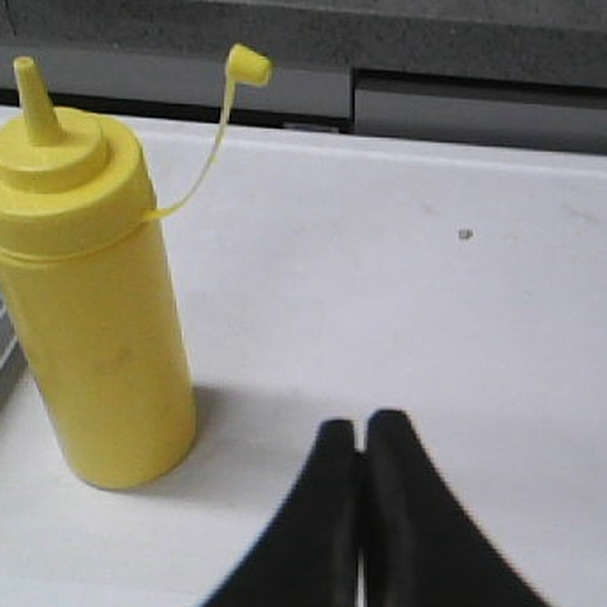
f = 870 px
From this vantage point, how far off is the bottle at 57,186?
Approx. 11.2 in
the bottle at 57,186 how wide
Approx. 2.3 in
